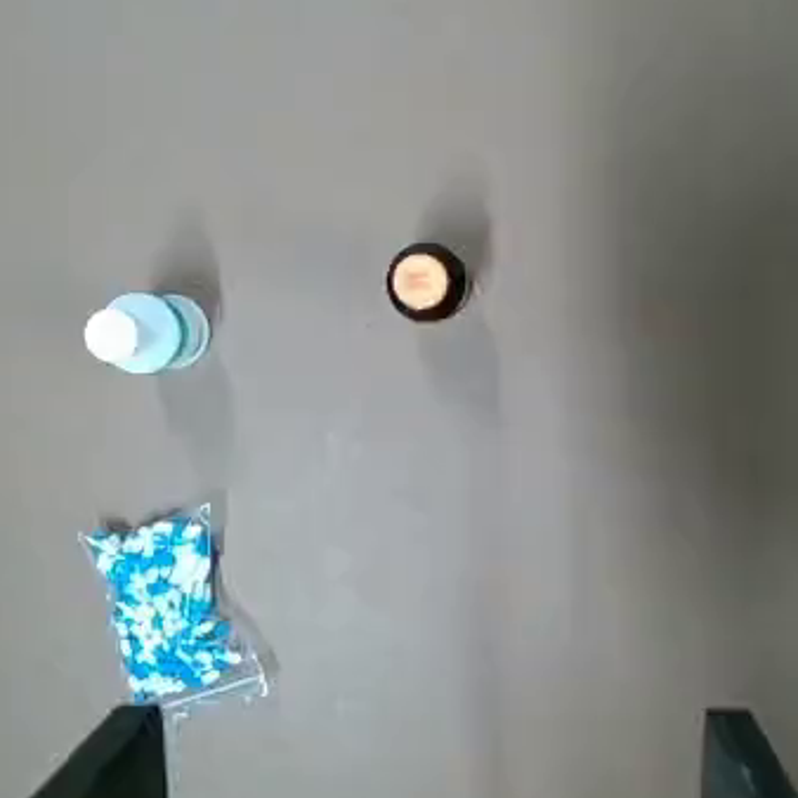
If the image is read out row by row starting from the top, is the blue-speckled packet seen at 182,648 reached after the small white bottle seen at 145,331? -> yes
If a level laser beam moves downward across the image from its top, which of the blue-speckled packet seen at 182,648 or the small white bottle seen at 145,331 does it cross first? -> the small white bottle
Ignoring the half of the frame that the small white bottle seen at 145,331 is missing from, which half remains to look at, left or right? -> left
Should a rope on the small white bottle seen at 145,331 be pulled leftwards to centre it in the frame? -> no
